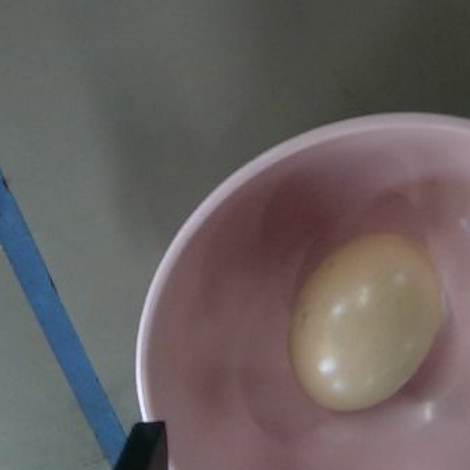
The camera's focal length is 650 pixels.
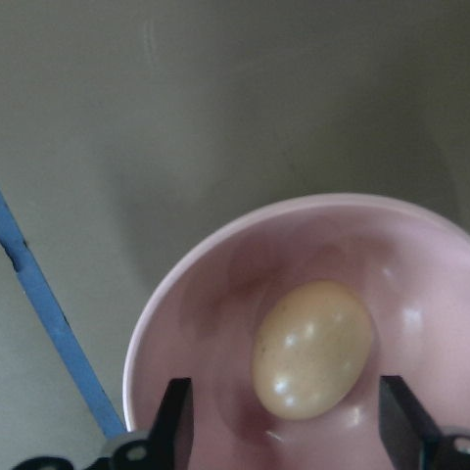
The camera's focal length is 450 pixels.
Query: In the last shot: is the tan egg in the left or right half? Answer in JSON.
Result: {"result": "right"}
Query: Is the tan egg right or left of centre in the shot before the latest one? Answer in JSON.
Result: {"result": "right"}
